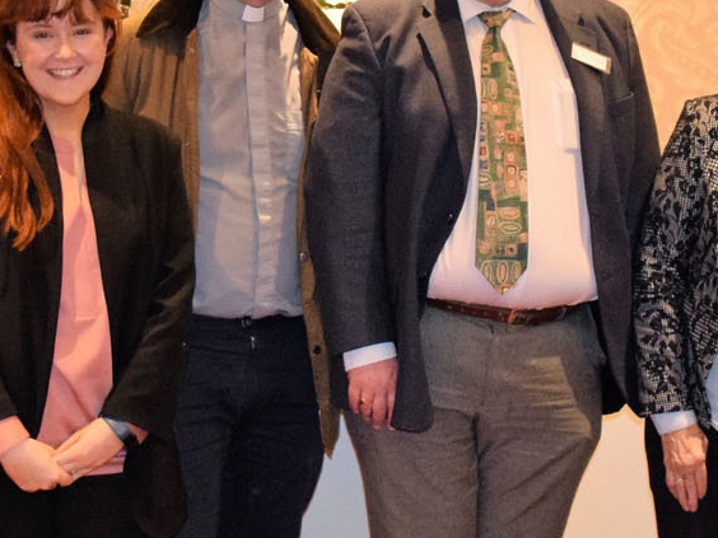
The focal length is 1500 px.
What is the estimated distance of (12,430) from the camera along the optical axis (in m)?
2.23

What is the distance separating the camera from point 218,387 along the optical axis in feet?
8.55

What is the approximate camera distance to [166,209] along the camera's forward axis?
2.43 m

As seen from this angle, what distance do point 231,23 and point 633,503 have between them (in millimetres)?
1629

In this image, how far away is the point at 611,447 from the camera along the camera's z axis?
3.64m

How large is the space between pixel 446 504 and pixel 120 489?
57 centimetres

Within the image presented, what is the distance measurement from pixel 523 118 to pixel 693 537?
2.53 ft

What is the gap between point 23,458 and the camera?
2221mm

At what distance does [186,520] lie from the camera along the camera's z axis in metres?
2.57

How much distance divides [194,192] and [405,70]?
0.43 metres

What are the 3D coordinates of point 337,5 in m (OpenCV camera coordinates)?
(-0.04, -0.55, 3.12)

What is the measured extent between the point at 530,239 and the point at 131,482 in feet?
2.52

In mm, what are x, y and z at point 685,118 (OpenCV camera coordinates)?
(568, -262, 2637)

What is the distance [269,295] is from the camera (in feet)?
8.58

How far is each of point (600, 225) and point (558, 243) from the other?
0.27 ft

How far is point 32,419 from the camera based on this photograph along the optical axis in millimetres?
2283

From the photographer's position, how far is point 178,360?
2395mm

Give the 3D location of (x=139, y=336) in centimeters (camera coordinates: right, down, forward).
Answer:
(-35, 11, 238)
